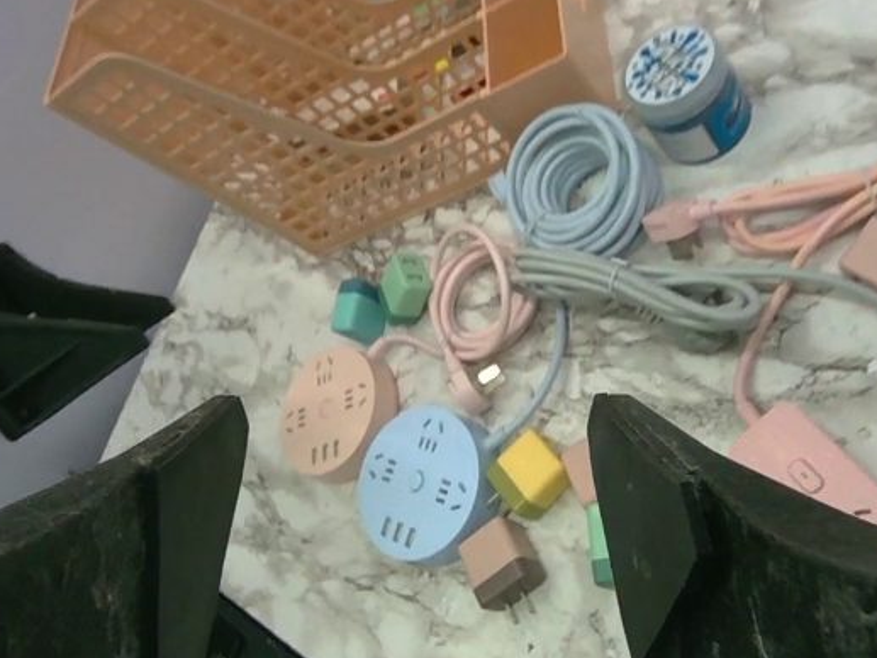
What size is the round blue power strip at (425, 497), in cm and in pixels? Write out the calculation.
Physical span ≈ 11.1 cm
Endpoints: (420, 406), (430, 565)
Span in the image = √((430 − 420)² + (565 − 406)²) = 159 px
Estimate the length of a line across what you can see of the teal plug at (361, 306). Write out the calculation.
Physical span ≈ 4.9 cm
Endpoints: (354, 339), (368, 281)
Span in the image = √((368 − 354)² + (339 − 281)²) = 60 px
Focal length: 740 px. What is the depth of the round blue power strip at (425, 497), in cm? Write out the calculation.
Distance from the camera = focal length × physical span / span in the image = 740 × 11.1 / 159 = 51.7 cm
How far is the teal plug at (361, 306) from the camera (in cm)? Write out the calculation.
Distance from the camera = focal length × physical span / span in the image = 740 × 4.9 / 60 = 60.4 cm
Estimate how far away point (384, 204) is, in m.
0.642
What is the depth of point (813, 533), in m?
0.076
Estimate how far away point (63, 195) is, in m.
0.798
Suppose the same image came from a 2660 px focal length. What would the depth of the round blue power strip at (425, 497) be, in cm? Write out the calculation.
Distance from the camera = focal length × physical span / span in the image = 2660 × 11.1 / 159 = 185.7 cm
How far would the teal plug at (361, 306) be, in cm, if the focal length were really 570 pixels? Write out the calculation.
Distance from the camera = focal length × physical span / span in the image = 570 × 4.9 / 60 = 46.5 cm
